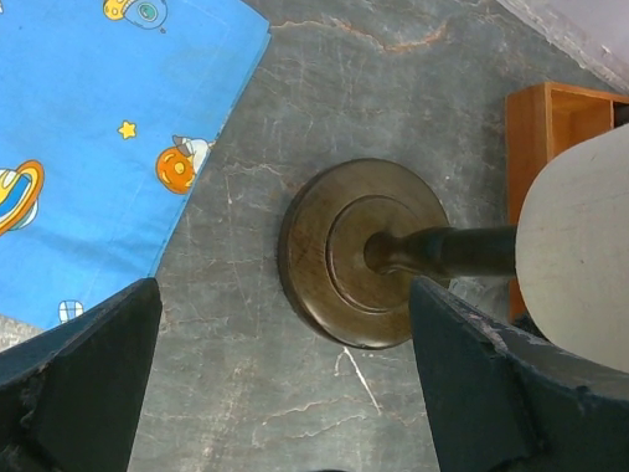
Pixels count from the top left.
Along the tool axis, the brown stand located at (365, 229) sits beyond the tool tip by 157 mm.
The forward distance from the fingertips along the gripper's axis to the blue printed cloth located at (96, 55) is 214 mm.
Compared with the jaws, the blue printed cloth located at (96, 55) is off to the left.
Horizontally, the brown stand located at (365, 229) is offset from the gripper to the right.
